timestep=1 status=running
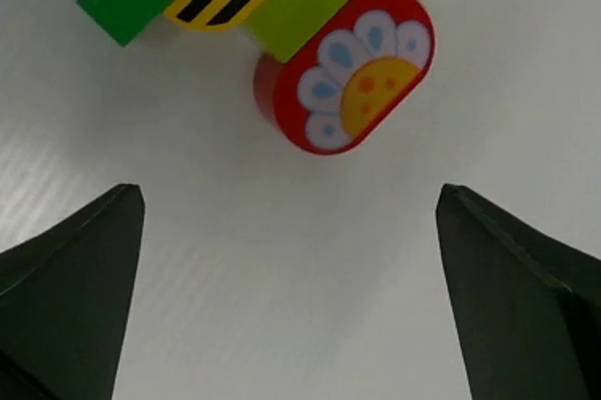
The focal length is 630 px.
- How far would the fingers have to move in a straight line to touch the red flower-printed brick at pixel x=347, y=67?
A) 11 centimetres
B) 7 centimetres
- B
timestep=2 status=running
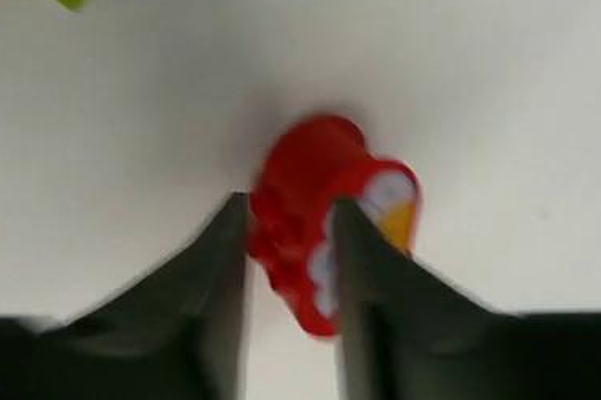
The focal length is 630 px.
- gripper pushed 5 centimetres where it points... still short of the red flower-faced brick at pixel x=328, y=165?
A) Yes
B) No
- B
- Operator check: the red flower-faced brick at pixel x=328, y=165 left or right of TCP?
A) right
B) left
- A
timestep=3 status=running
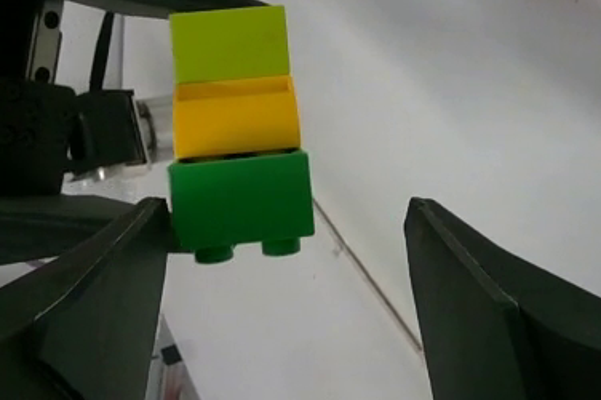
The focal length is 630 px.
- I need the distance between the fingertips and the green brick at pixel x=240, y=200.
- 1 centimetre
